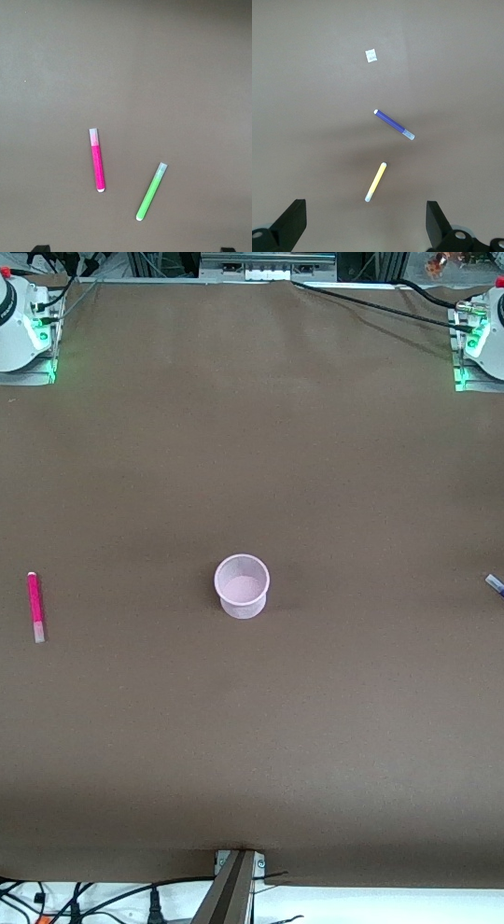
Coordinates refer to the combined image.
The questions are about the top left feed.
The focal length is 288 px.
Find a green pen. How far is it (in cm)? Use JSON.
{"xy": [151, 191], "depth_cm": 60.0}
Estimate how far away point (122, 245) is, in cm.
62.0
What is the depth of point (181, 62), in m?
0.590
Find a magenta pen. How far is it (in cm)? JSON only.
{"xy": [97, 160], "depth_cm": 59.1}
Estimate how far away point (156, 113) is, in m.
0.597
